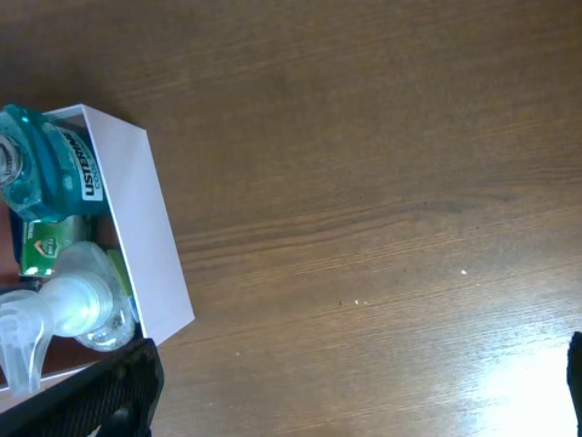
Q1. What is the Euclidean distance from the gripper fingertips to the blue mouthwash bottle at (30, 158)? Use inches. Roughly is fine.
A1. 10

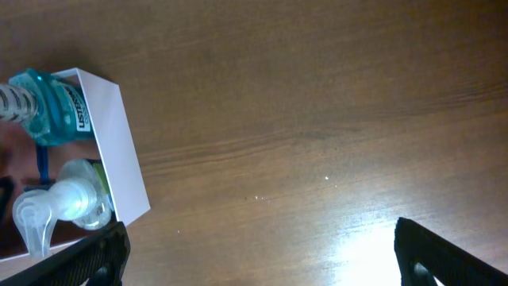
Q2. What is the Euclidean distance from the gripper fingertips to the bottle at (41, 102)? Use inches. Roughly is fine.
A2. 10

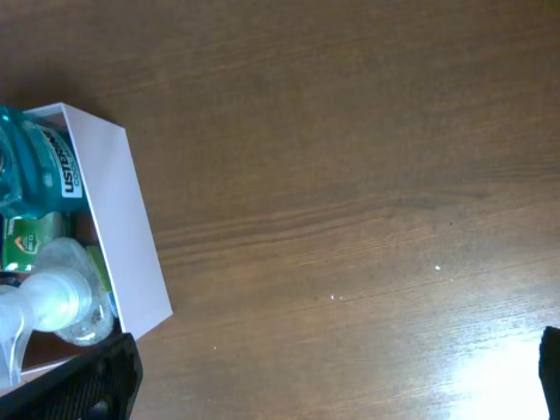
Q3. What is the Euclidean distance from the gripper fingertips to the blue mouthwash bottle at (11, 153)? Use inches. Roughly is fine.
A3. 10

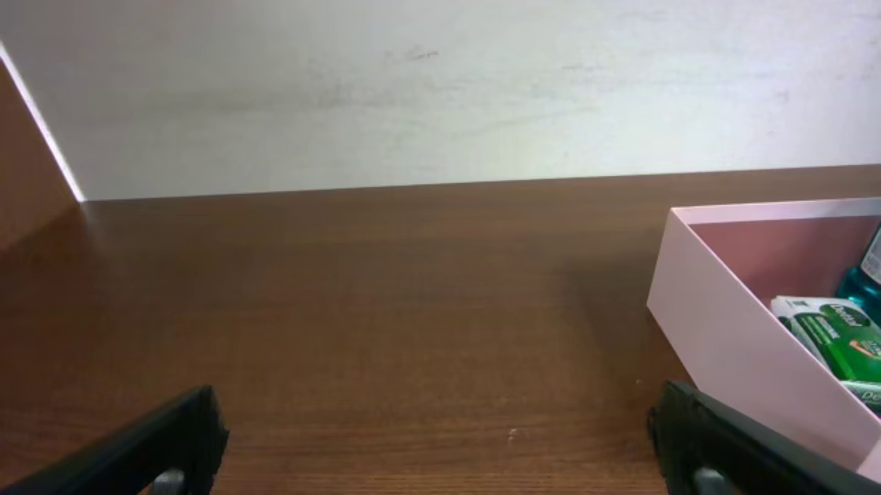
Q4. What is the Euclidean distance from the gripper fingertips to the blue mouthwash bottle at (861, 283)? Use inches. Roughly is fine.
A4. 16

